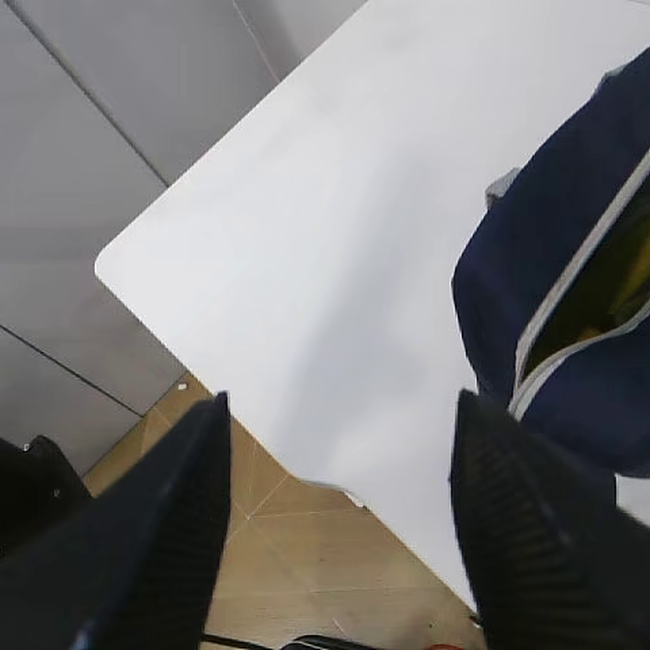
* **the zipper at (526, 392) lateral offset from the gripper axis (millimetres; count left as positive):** -93
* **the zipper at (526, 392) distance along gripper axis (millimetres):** 171
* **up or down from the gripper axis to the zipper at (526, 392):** down
